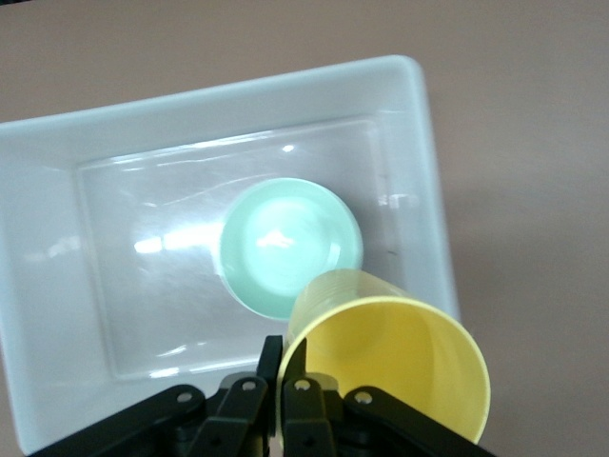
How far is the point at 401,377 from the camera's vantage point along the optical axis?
0.594 feet

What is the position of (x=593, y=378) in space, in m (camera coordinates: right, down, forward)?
(0.275, 0.140, 0.352)

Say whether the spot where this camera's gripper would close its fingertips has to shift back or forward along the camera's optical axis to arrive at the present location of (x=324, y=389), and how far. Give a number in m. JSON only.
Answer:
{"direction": "back", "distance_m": 0.040}

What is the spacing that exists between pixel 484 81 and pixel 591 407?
0.330 meters

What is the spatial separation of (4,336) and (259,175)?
0.234 meters

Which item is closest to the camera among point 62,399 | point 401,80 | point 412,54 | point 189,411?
point 189,411

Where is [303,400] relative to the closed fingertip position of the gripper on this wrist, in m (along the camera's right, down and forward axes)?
(0.009, -0.012, -0.055)

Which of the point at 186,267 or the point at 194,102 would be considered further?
the point at 186,267

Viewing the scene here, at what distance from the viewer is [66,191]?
344 millimetres

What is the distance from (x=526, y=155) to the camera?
35.0cm

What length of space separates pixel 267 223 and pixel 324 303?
0.714ft

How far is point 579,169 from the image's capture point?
34.9 centimetres

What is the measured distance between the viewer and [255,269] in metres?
0.355

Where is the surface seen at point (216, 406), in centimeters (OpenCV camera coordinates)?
(-2.8, 5.4, 11.4)

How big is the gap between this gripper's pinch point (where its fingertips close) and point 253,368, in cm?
20.5

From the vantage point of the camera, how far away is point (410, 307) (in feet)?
0.602

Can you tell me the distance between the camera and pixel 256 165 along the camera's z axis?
1.155 ft

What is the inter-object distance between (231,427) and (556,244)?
1.207 ft

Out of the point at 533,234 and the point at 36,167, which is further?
the point at 533,234

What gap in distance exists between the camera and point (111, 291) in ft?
1.166

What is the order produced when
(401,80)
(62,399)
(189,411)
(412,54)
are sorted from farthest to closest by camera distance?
(412,54) → (62,399) → (401,80) → (189,411)

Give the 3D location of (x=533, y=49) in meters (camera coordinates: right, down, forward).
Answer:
(0.215, -0.174, 0.348)

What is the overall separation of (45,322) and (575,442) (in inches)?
19.40

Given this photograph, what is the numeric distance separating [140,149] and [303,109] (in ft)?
0.526

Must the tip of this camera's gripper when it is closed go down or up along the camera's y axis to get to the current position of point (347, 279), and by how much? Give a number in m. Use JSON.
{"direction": "up", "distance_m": 0.038}

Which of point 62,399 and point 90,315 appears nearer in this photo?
point 62,399

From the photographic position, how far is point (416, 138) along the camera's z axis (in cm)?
25.7
